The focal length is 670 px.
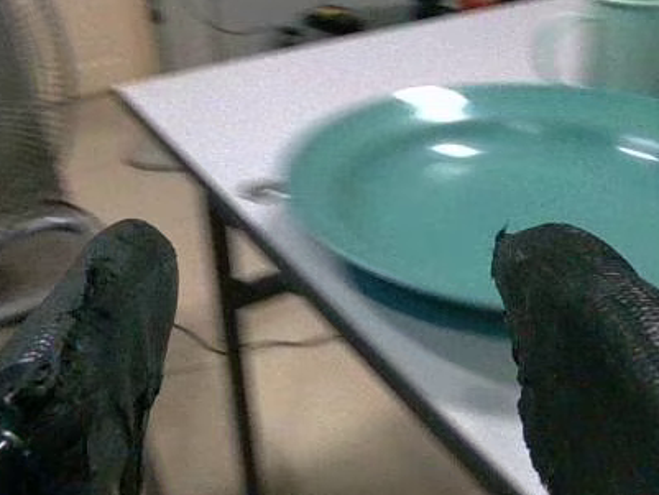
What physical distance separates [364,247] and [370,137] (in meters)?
0.108

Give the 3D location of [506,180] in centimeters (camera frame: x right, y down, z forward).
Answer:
(9.4, -3.6, 35.9)

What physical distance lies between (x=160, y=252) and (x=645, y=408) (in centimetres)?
6.3

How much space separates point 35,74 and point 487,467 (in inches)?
26.19

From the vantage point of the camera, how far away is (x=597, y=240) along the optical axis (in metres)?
0.087

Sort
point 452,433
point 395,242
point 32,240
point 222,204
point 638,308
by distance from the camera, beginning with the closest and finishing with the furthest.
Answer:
point 638,308 → point 452,433 → point 395,242 → point 222,204 → point 32,240

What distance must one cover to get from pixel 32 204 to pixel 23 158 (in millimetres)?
84

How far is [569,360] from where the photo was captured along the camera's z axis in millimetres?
78

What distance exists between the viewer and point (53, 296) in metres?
0.074

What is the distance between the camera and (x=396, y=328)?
274mm

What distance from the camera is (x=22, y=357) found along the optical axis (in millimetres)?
63

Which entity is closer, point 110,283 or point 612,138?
point 110,283

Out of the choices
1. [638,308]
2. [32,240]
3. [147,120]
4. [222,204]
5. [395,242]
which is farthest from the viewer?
[32,240]

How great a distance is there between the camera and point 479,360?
0.256m

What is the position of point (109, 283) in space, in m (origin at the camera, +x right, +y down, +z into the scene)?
(-0.026, 0.004, 0.078)

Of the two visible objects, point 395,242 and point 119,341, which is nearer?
point 119,341

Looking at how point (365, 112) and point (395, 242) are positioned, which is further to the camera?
point (365, 112)

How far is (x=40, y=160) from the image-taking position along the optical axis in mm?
792

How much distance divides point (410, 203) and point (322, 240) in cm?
8.2

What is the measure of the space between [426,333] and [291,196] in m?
0.088

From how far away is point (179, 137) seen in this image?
47.2 centimetres

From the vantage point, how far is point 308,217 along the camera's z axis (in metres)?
0.297

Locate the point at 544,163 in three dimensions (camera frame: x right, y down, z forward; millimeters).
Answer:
(118, -46, 370)
